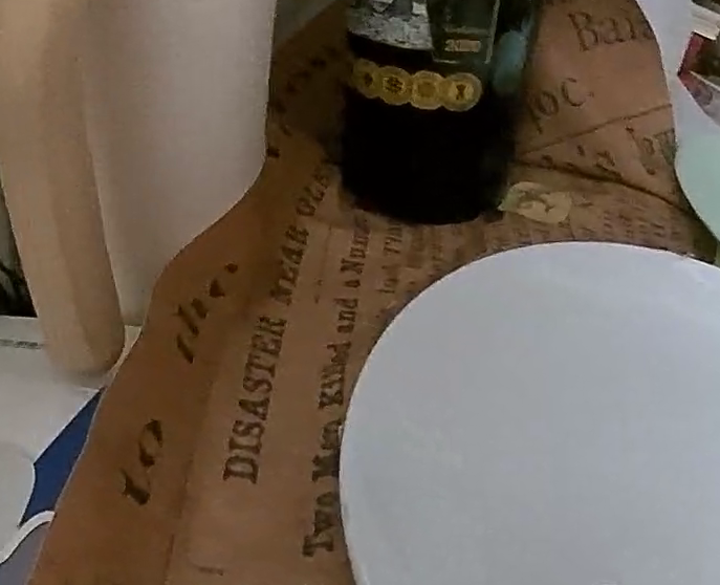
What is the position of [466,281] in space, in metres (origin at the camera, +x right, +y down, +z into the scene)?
(0.028, -0.003, 0.171)

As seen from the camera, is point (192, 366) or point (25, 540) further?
point (192, 366)

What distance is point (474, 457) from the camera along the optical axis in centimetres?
14.0

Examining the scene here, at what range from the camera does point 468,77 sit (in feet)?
0.70

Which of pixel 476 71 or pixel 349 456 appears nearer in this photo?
pixel 349 456

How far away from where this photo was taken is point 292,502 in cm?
15.3

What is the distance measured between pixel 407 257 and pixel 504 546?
0.438 feet

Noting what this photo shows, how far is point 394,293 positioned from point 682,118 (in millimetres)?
200

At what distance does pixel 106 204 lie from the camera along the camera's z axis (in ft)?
0.52

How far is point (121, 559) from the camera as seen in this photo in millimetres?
123

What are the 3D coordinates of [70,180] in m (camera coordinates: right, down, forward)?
(-0.055, -0.023, 0.112)

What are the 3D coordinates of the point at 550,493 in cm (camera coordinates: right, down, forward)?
(4.4, 4.6, 13.9)

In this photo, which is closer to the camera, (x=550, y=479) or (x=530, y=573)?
(x=530, y=573)

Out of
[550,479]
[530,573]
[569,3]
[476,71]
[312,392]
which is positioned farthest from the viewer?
[569,3]

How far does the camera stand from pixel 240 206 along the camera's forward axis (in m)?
0.18

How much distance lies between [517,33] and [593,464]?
0.15 m

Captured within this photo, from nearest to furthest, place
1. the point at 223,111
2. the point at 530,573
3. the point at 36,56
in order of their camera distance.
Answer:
1. the point at 36,56
2. the point at 530,573
3. the point at 223,111

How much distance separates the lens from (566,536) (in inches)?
5.15

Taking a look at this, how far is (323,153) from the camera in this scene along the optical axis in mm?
263

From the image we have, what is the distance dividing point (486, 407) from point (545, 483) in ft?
0.08

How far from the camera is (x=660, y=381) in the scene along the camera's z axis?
0.17 meters

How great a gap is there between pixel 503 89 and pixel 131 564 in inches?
7.52
